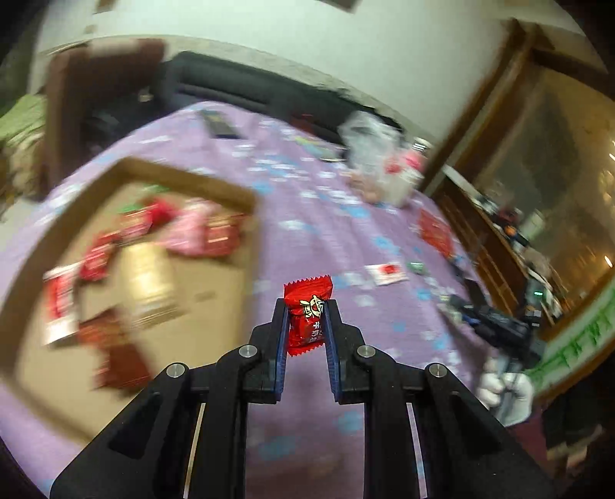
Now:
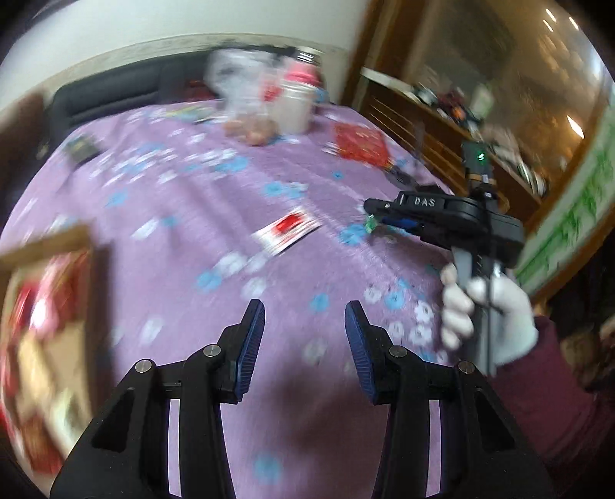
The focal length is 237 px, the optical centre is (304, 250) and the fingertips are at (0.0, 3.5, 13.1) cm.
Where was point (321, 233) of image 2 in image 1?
[406, 284]
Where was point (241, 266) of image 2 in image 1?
[359, 283]
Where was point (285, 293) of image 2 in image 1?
[382, 312]
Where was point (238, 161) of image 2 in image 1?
[360, 210]
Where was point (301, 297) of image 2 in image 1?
[390, 318]
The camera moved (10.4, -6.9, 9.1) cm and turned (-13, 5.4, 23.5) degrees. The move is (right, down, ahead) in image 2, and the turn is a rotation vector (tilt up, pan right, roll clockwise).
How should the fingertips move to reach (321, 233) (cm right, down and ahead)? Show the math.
In image 1: (406, 284)
Lens distortion: too large to triangulate
Depth ≈ 27.8 cm
Right of the camera = (x - centre x) · depth / focal length = (321 - 304) · 27.8 / 237 = 2.0 cm
Down from the camera = (y - centre y) · depth / focal length = (233 - 250) · 27.8 / 237 = -2.0 cm
From the fingertips = (right, down, depth) - fingertips = (2.0, -2.0, 27.8) - (0.0, 3.5, 13.1) = (2.0, -5.5, 14.7) cm
Would closing now pinch that exact spot? no
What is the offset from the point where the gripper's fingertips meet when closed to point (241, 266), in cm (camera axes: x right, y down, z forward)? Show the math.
In image 1: (359, 283)
Lens distortion: small
With the camera's turn undone = (359, 283) rotated by (13, -5.4, -23.5) degrees = (334, 210)
Shift in x = 334 - 241 = 93 px
Pixels from centre = 334 - 304 = 30 px
Depth = (focal length · move right - pixels from centre · move ahead) / shift = (237 · 10.4 - 30 · 9.1) / 93 = (2464.8 - 273) / 93 = 2191.8 / 93 = 23.6 cm
Right of the camera ≈ -6.4 cm
Down from the camera ≈ 1.6 cm
From the fingertips = (right, down, depth) - fingertips = (-6.4, 1.6, 23.6) - (0.0, 3.5, 13.1) = (-6.4, -1.9, 10.5) cm
Would closing now pinch that exact spot? no
